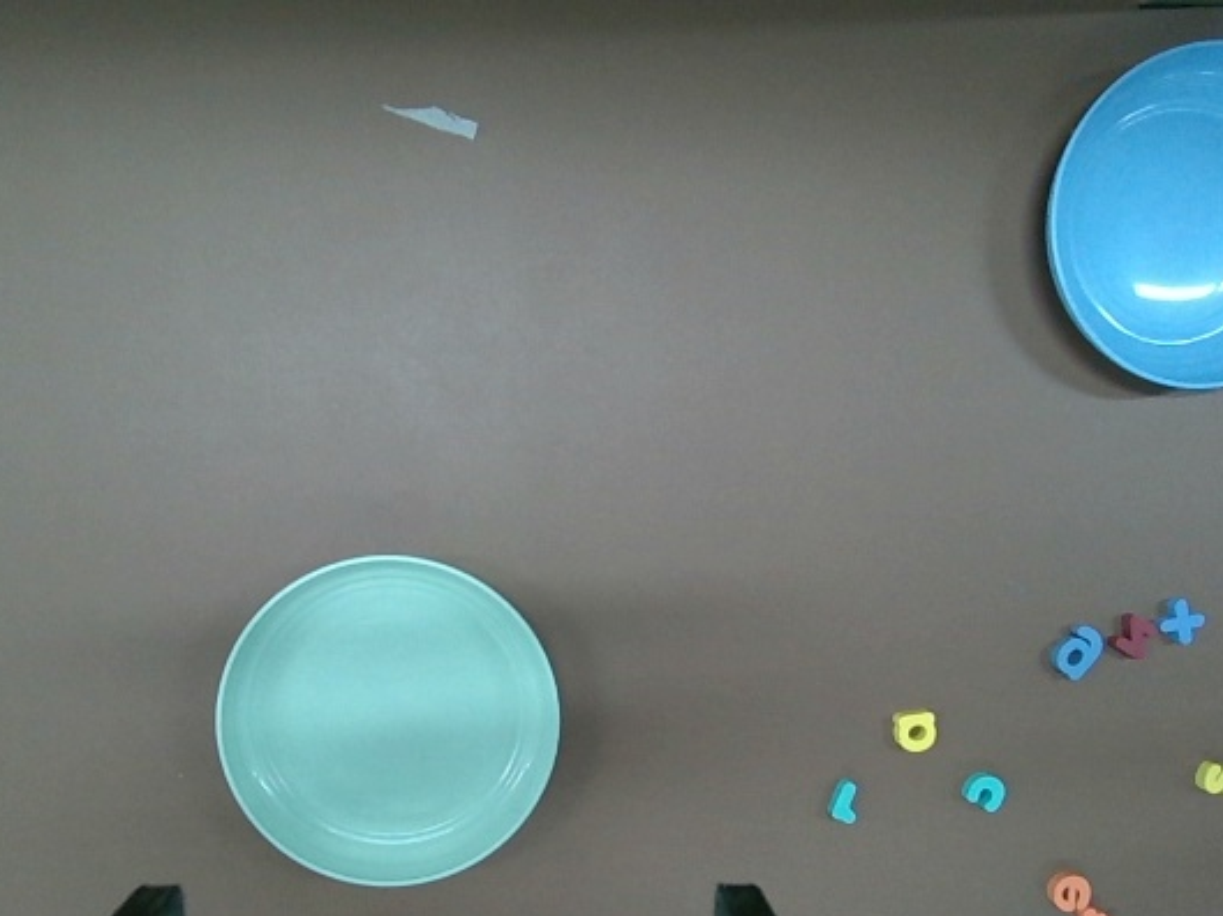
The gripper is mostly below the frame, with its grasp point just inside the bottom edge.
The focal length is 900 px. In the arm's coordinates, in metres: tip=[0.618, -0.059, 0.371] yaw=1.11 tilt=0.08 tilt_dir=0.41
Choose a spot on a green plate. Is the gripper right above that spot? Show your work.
Green plate: pixel (387, 718)
Spot straight below the gripper: (452, 586)
Error right in the image ~ -0.042 m
Error up in the image ~ -0.082 m
Image right, in the arm's axes = (cos(yaw), sin(yaw)) = (cos(1.11), sin(1.11)) = (0.445, 0.896)
Image up, in the arm's axes = (-sin(yaw), cos(yaw)) = (-0.896, 0.445)
Move = error right * image right + error up * image up = -0.042 * (0.445, 0.896) + (-0.082) * (-0.896, 0.445) = (0.055, -0.074) m
Target = tip + move = (0.618, -0.059) + (0.055, -0.074) = (0.673, -0.133) m
Length of the move = sqrt(0.055**2 + (-0.074)**2) = 0.092 m
Lined up (within 0.02 m)? 0.092 >= 0.02, so no
